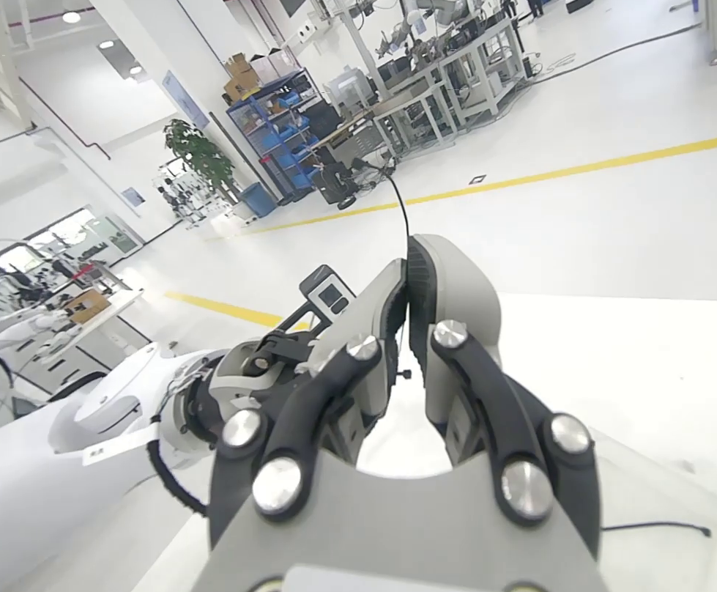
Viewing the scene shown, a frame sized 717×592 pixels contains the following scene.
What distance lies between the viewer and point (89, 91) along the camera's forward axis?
545.5 cm

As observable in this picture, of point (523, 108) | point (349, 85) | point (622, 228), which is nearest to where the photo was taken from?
point (622, 228)

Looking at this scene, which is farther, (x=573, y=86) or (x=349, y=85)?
(x=349, y=85)

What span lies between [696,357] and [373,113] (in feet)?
13.60

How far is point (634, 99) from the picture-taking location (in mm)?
1939

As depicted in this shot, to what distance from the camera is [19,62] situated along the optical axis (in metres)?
5.10

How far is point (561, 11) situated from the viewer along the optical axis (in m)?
4.12

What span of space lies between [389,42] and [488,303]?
13.012 feet

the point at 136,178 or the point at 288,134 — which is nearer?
the point at 288,134

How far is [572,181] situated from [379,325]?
219.1cm

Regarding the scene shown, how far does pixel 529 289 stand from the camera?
1.39 m

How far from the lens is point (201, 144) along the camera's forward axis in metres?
4.97

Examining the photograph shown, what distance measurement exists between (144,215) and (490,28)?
241.69 inches

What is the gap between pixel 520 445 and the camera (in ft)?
0.21

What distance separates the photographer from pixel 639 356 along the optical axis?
31.2 centimetres

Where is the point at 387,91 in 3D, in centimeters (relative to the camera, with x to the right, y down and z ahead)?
(36.3, -254.6, 372.6)

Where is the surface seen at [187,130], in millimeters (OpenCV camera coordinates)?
(-2476, -2485, 4968)
